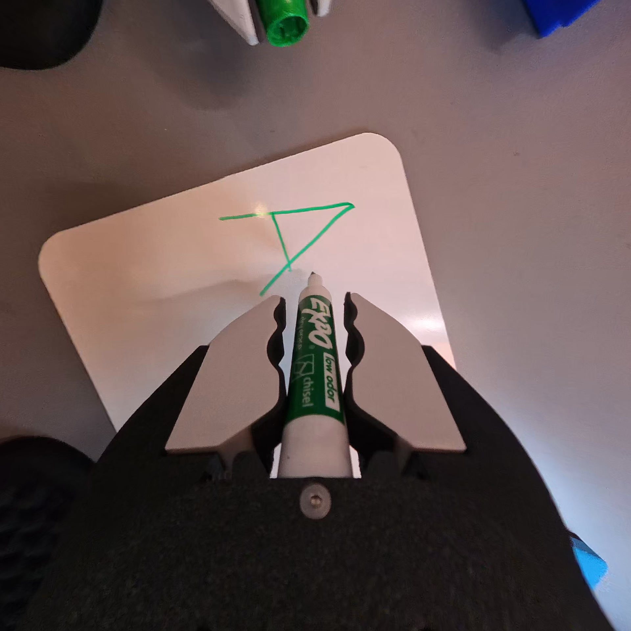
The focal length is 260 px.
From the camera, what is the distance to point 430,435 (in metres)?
0.07

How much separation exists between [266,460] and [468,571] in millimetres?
161

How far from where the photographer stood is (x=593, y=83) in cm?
17.3

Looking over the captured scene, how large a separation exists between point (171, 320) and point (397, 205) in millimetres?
163

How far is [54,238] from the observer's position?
15.7 centimetres

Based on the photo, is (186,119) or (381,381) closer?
(381,381)

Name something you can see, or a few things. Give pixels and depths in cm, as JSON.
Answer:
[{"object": "green marker", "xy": [312, 368], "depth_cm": 8.2}, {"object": "small white whiteboard", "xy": [171, 307], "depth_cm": 16.8}]

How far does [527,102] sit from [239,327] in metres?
0.23

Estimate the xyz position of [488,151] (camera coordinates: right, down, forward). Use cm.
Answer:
(11.4, -10.7, 17.4)

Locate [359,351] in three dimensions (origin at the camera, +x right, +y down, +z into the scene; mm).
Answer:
(16, 13, 94)

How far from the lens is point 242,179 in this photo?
0.16 meters

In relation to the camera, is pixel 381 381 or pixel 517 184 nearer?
pixel 381 381

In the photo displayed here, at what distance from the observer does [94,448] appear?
0.17 meters

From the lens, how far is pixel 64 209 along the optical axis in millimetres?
157

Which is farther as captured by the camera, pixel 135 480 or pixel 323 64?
pixel 323 64

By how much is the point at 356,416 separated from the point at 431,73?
21.0 cm

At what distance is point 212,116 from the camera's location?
158 millimetres

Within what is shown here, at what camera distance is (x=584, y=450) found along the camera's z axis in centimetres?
20.6
